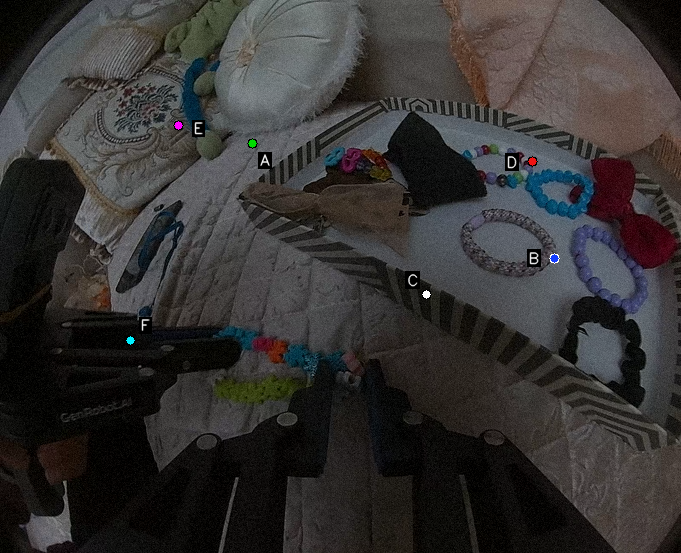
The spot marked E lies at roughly 41.1 cm from the camera.
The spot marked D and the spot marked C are 20.3 cm apart.
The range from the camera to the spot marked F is 11.8 cm.
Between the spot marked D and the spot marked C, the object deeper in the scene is the spot marked D.
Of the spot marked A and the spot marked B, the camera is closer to the spot marked B.
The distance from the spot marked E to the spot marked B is 69.5 cm.
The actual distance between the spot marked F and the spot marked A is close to 41.0 cm.
